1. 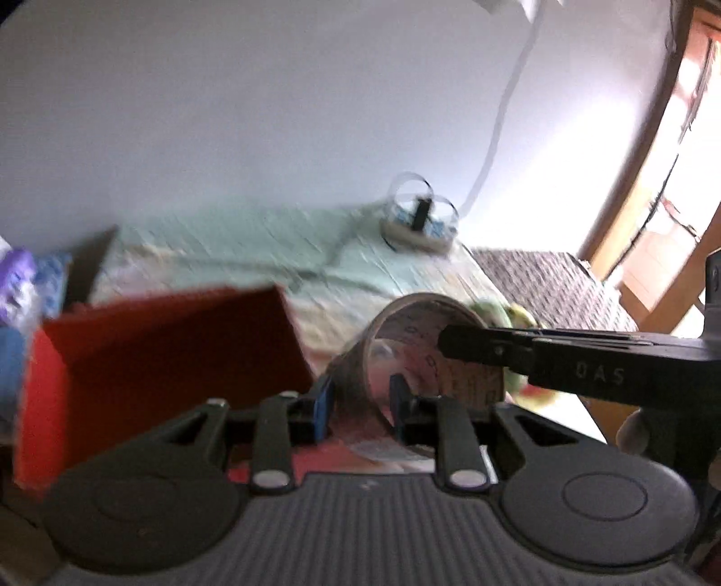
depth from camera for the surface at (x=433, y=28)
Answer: 52cm.
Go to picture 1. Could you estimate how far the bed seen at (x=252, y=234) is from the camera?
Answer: 63cm.
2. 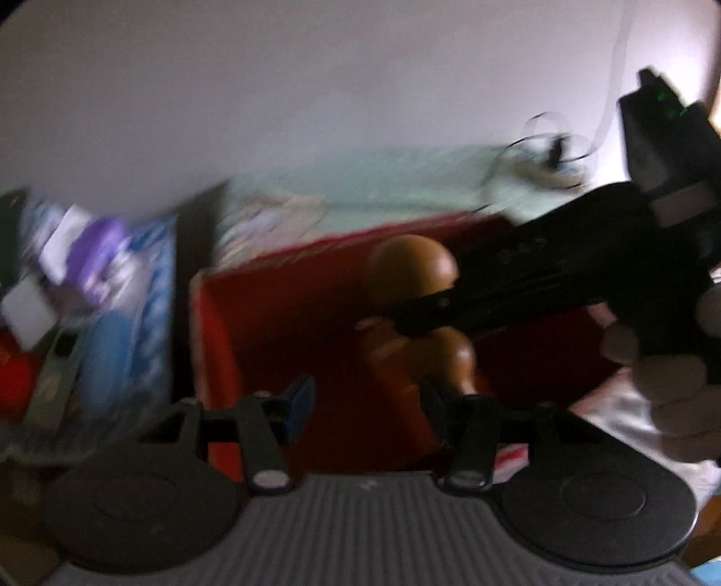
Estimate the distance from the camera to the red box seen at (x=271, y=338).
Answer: 32cm.
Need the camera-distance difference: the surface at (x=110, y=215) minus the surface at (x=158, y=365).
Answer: 19cm.
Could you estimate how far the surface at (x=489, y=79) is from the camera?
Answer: 55cm.
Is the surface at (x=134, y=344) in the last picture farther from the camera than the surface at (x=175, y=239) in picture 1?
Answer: No.
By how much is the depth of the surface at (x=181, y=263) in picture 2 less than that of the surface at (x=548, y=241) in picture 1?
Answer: 48cm.
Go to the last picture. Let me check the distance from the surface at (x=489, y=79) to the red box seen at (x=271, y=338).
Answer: 64cm.
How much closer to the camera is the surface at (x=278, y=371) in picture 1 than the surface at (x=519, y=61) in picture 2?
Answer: 14cm.
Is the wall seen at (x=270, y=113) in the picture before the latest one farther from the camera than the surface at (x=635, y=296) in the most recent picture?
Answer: Yes.
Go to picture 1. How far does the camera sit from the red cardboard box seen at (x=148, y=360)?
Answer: 33cm.
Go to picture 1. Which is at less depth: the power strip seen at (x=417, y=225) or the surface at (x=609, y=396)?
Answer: The surface at (x=609, y=396).
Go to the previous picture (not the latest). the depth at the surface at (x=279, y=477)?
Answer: 6cm.
